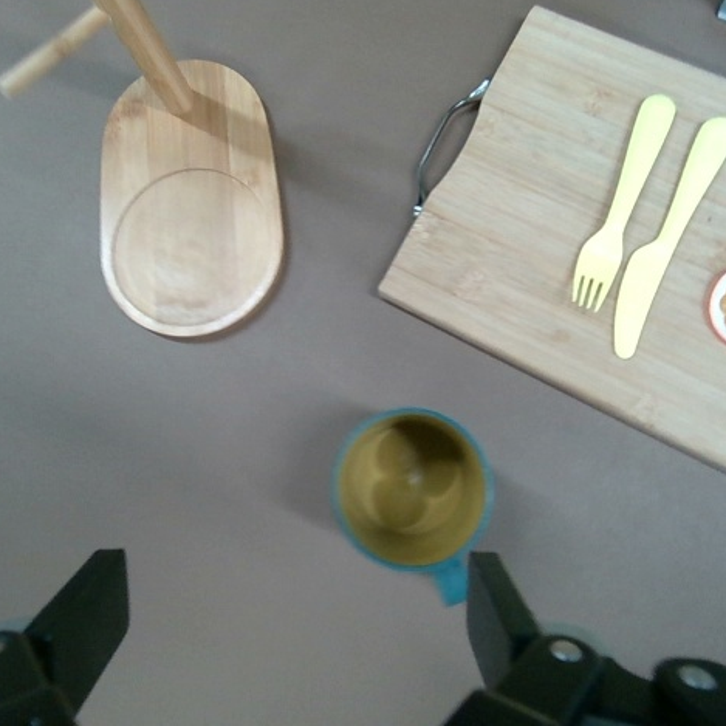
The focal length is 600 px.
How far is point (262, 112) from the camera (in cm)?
44.5
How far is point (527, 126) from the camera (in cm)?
41.3
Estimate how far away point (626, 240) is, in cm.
39.1
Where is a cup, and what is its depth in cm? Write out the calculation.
Position in the image: (414, 482)
Opposite edges: (335, 475), (486, 521)
Size in the image = sqrt((486 - 335)**2 + (521 - 475)**2) = 158 px
True size ~ 9.3 cm
Depth = focal length * true size / size in the image = 600 * 9.3 / 158 = 35.3 cm
